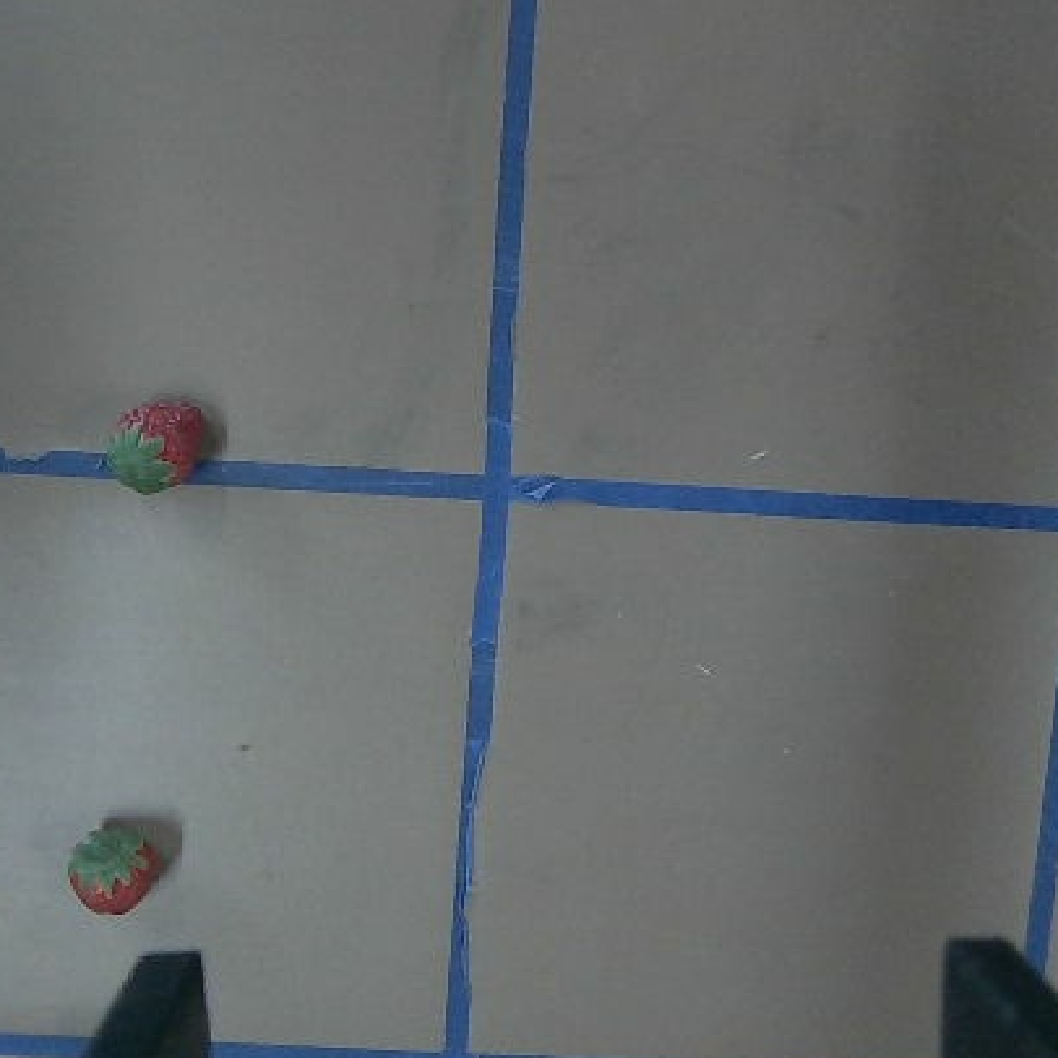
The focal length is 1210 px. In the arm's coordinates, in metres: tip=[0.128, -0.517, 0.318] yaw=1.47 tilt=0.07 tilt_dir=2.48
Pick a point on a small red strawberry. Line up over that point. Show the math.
Small red strawberry: pixel (155, 436)
Going straight down, the gripper lands at: (484, 651)
Offset right in the picture: about -0.118 m
Offset up in the picture: about 0.086 m
Picture right, in the arm's axes = (cos(yaw), sin(yaw)) = (cos(1.47), sin(1.47)) = (0.101, 0.995)
Picture up, in the arm's axes = (-sin(yaw), cos(yaw)) = (-0.995, 0.101)
Move = offset right * picture right + offset up * picture up = -0.118 * (0.101, 0.995) + 0.086 * (-0.995, 0.101) = (-0.097, -0.109) m
New position = tip + move = (0.128, -0.517) + (-0.097, -0.109) = (0.031, -0.626) m
Distance to move = sqrt((-0.097)^2 + (-0.109)^2) = 0.146 m
Already lined up (within 0.02 m)? 0.146 >= 0.02, so no
